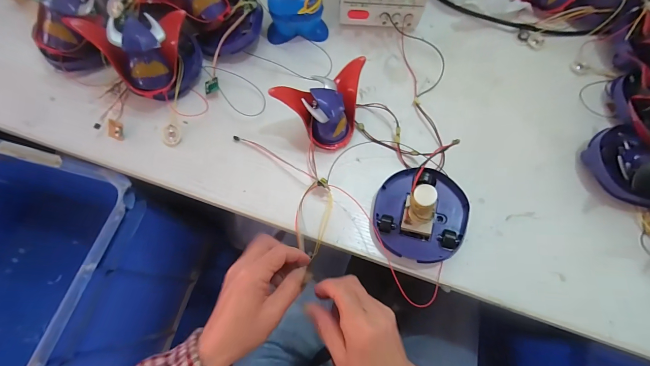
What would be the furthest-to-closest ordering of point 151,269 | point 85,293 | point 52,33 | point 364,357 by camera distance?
point 151,269 > point 52,33 > point 85,293 > point 364,357

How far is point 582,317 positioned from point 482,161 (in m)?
0.209

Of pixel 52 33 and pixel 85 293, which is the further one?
pixel 52 33

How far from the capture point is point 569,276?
0.340 m

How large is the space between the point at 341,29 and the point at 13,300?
35.25 inches

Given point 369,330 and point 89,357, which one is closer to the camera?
point 369,330

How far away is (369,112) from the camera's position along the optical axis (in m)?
0.414

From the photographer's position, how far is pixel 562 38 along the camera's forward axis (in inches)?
18.05

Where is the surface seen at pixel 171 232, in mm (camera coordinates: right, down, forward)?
(-287, 92, 541)

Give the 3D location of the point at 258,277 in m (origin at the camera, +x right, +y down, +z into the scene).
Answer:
(-0.063, 0.089, 0.273)

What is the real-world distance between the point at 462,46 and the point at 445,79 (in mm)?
76

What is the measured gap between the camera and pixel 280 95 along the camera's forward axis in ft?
1.123

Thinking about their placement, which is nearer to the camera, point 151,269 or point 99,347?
point 99,347

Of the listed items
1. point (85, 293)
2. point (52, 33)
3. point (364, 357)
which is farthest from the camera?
point (52, 33)

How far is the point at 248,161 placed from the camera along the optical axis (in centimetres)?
38.6

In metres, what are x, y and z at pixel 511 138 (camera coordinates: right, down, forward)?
(0.261, -0.063, 0.404)

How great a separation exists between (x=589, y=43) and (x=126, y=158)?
0.727m

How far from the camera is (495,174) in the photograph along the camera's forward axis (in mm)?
386

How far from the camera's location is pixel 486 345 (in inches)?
25.03

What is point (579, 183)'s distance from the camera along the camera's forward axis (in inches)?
14.91

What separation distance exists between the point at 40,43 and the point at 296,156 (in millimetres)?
367

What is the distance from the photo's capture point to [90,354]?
0.382 metres

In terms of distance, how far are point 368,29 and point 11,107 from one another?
52.7 centimetres
